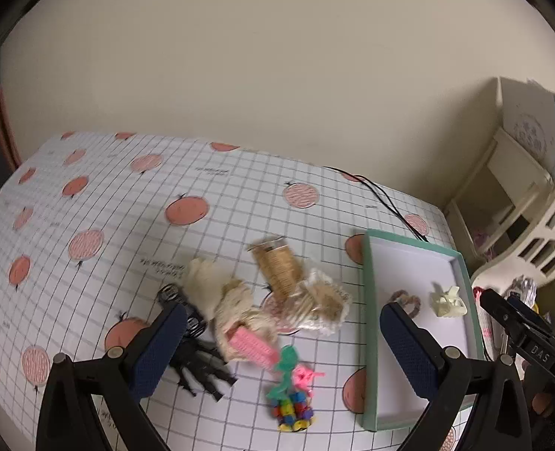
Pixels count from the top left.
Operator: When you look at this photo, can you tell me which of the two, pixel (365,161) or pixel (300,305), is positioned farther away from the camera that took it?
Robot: pixel (365,161)
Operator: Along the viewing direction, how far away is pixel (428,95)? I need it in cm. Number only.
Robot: 36.4
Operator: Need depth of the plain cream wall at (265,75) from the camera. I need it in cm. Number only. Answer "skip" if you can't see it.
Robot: 41.7
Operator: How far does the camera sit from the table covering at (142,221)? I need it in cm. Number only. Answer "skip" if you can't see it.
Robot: 31.3
